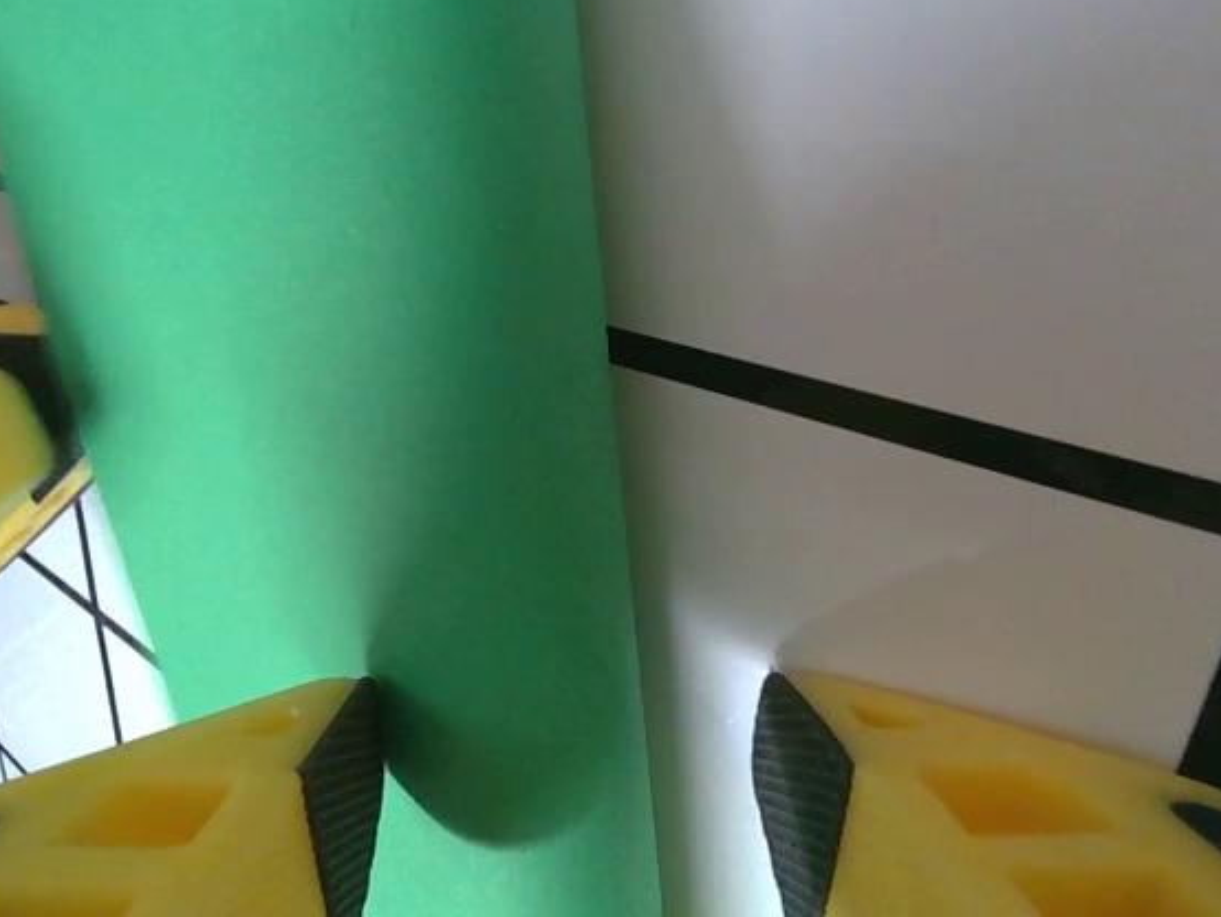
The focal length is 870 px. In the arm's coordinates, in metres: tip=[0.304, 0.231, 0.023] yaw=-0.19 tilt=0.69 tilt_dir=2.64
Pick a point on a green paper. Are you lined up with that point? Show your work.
Green paper: at (371, 393)
Spot straight below the gripper: (607, 691)
Gap right in the picture ≈ -0.022 m
Gap up in the picture ≈ 0.034 m
Picture right, in the arm's axes = (cos(yaw), sin(yaw)) = (cos(-0.19), sin(-0.19)) = (0.982, -0.189)
Picture up, in the arm's axes = (-sin(yaw), cos(yaw)) = (0.189, 0.982)
Move = gap right × picture right + gap up × picture up = -0.022 × (0.982, -0.189) + 0.034 × (0.189, 0.982) = (-0.015, 0.038) m
New position = tip + move = (0.304, 0.231) + (-0.015, 0.038) = (0.289, 0.269) m
Length of the move = √((-0.015)² + 0.038²) = 0.041 m
Lined up (within 0.02 m)? 0.041 ≥ 0.02, so no
